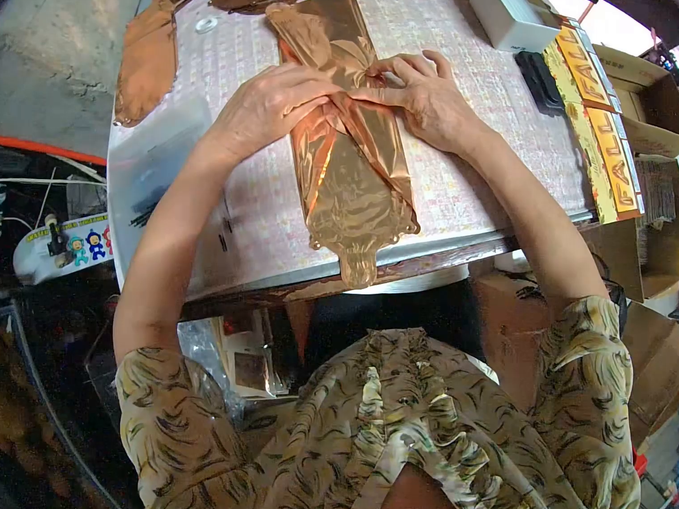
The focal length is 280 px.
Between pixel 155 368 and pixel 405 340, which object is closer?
pixel 155 368

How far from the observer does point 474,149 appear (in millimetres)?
255

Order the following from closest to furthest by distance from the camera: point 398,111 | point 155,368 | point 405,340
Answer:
1. point 155,368
2. point 398,111
3. point 405,340

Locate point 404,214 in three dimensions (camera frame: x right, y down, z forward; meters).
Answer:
(0.073, -0.045, 0.304)

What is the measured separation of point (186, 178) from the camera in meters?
0.24

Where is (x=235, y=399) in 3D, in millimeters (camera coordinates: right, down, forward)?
(-348, 484, 786)

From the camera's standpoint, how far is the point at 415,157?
30.5 cm

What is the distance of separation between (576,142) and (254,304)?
20.14 inches

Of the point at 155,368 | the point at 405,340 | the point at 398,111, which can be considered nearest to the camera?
the point at 155,368

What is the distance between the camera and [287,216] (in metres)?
0.32

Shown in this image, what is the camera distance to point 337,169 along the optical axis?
312 millimetres

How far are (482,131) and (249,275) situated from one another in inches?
12.49

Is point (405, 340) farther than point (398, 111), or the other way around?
point (405, 340)

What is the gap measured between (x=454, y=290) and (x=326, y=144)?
2.455 feet

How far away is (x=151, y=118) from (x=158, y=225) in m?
0.25

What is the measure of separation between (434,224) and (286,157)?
0.638 feet

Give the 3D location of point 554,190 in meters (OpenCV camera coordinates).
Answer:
(0.288, -0.087, 0.279)

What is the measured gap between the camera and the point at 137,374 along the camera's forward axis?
17.5cm

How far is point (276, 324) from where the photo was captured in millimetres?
768

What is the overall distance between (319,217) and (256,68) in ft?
0.81

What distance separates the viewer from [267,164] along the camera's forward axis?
0.32 m

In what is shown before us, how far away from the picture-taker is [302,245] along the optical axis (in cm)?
32.0
